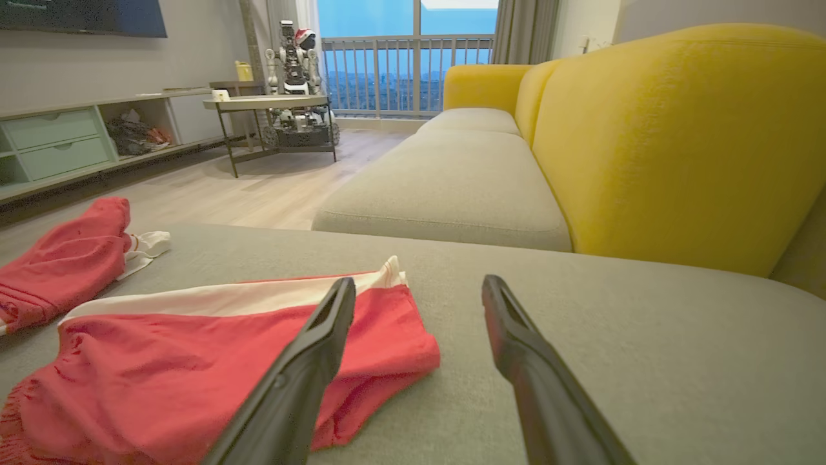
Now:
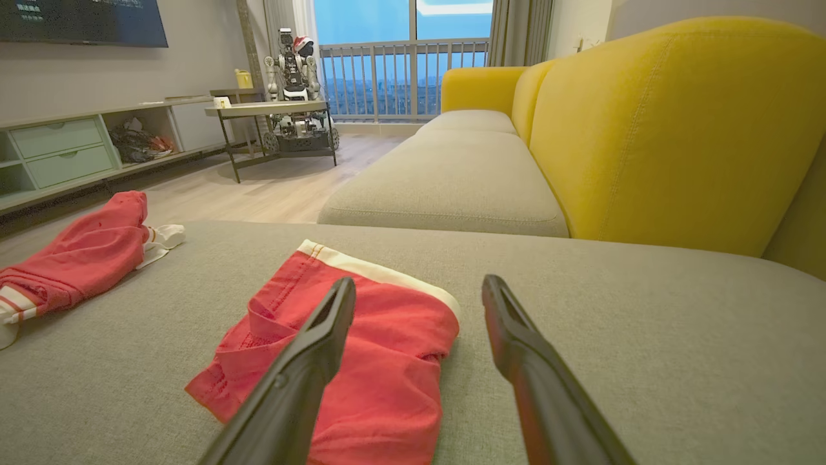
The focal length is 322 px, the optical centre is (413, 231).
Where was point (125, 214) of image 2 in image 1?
[105, 222]
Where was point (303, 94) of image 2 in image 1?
[304, 88]
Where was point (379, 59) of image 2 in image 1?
[382, 53]
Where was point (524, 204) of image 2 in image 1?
[526, 212]
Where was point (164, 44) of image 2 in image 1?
[163, 34]
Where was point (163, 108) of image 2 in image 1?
[161, 99]
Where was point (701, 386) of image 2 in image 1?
[713, 436]
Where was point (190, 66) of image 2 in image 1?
[189, 57]
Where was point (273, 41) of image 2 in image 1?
[274, 33]
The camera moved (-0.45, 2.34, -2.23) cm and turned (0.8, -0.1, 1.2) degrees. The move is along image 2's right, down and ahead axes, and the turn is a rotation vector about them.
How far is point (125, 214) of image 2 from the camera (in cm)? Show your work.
Same point in image 1: (105, 222)
Lens distortion: too large to triangulate
Estimated depth ≈ 38.9 cm
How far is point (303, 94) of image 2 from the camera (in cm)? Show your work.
Same point in image 1: (304, 88)
Lens distortion: small
With the camera's turn undone = (304, 88) rotated by (-0.8, 0.1, -1.2) degrees = (302, 96)
Disparity in y = 96 - 94 = 2 px, too small to triangulate
Estimated depth ≈ 265.8 cm
